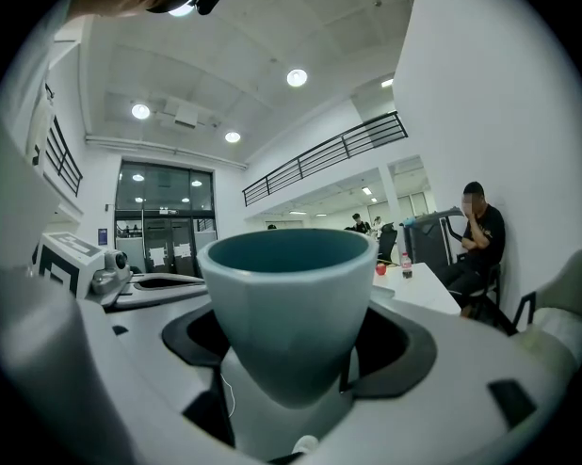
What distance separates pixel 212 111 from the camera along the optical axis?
3.444 meters

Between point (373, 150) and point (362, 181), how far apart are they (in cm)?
124.2

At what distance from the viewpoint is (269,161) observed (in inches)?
204.81

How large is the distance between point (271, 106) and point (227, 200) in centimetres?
409.1

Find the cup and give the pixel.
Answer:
(288, 298)

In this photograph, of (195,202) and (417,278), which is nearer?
(417,278)

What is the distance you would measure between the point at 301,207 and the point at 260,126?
150.96 inches

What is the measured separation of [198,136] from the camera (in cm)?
435.1

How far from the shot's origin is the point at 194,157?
4.686 m

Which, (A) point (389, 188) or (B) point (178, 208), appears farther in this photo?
(B) point (178, 208)

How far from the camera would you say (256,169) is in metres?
5.741

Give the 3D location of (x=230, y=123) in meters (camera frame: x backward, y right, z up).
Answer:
(-4.296, -2.321, 4.094)

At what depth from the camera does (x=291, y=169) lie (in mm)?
4542

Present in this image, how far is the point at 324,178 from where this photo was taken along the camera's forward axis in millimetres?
3663

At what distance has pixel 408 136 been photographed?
87.35 inches

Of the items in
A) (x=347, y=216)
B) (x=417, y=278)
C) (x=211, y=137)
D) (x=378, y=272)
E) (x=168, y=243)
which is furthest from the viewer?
(x=347, y=216)

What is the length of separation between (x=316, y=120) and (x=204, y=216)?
5.392m

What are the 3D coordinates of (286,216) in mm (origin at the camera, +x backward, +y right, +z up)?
(-7217, -216, 798)
